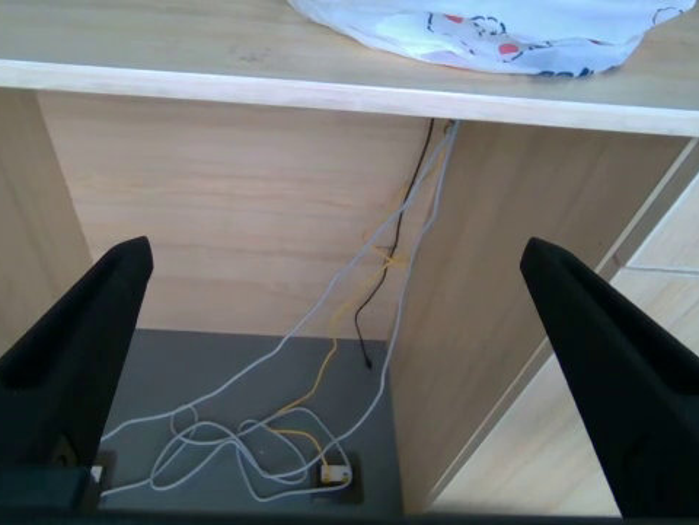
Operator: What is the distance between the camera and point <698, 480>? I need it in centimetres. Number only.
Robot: 7.9
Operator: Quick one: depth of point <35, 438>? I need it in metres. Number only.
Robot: 0.070
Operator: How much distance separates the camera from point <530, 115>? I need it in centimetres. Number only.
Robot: 36.7
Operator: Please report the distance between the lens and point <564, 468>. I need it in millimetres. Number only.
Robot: 831
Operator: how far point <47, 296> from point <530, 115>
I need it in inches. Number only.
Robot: 36.8
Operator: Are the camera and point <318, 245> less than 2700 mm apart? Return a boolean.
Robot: True
